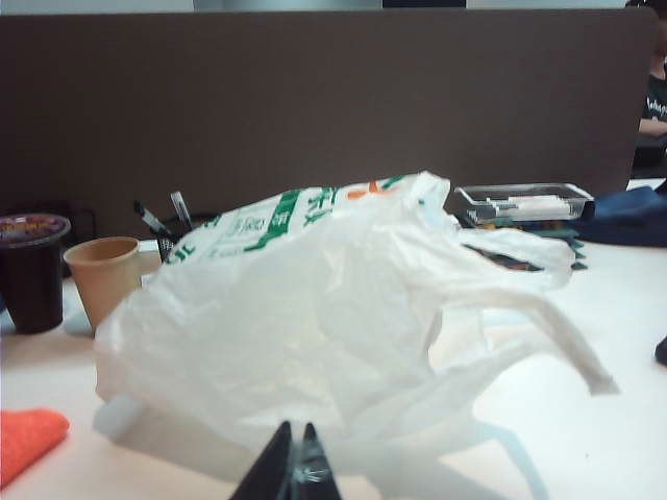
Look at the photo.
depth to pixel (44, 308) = 52.3 cm
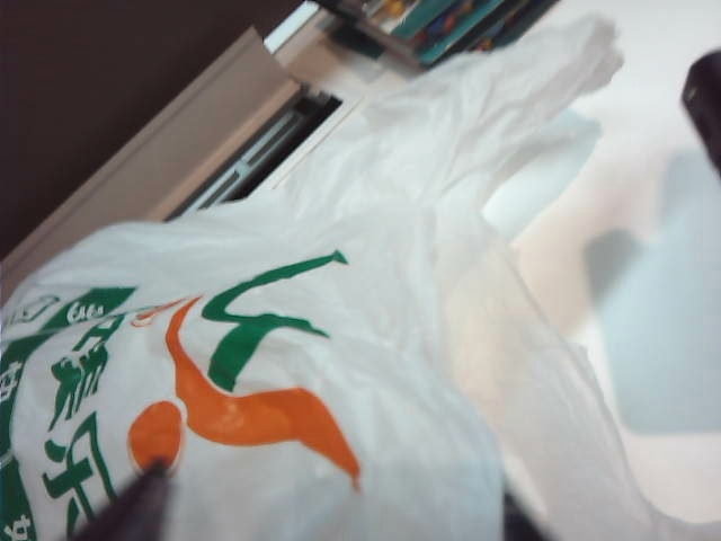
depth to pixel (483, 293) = 28.1 cm
